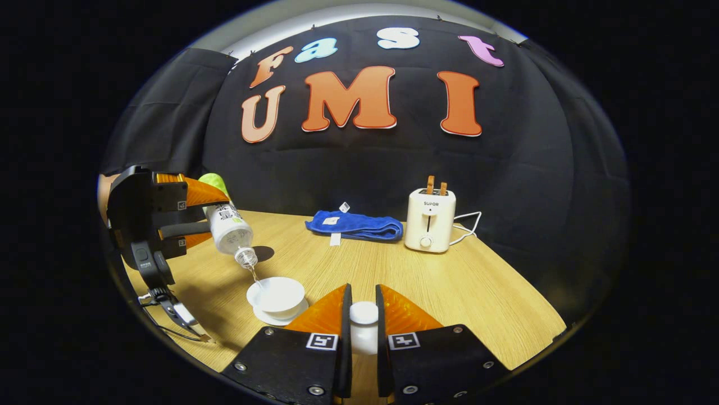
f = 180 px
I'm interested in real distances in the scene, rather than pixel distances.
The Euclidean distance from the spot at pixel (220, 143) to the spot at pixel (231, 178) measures 25.9 cm.
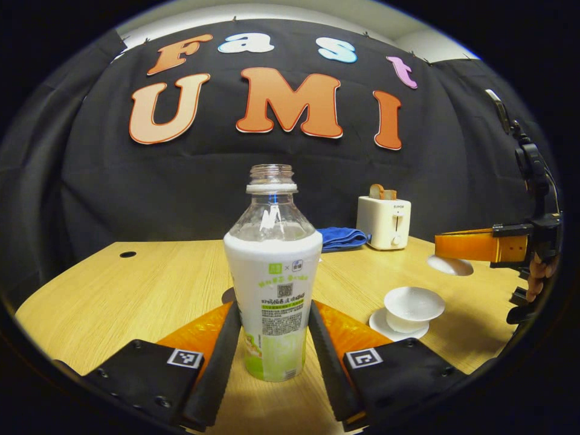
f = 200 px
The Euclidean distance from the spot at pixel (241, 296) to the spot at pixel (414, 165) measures 93.2 cm.
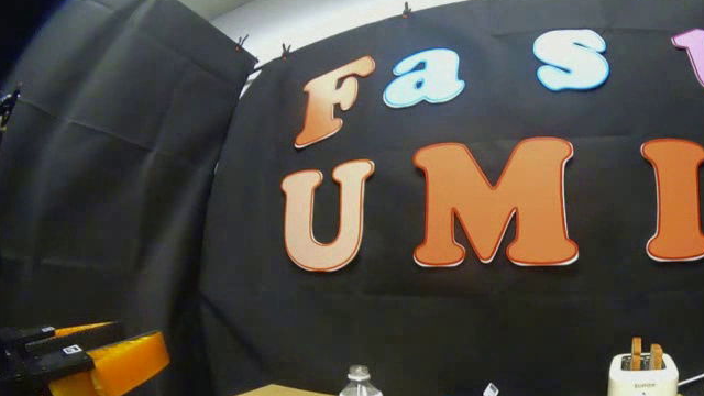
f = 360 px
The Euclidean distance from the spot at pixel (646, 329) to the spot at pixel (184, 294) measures 119.9 cm.
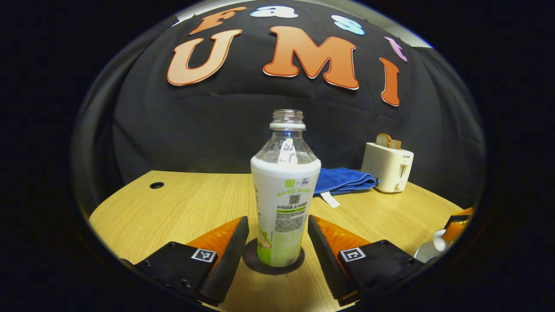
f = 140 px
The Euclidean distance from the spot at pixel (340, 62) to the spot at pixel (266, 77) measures 29.3 cm.
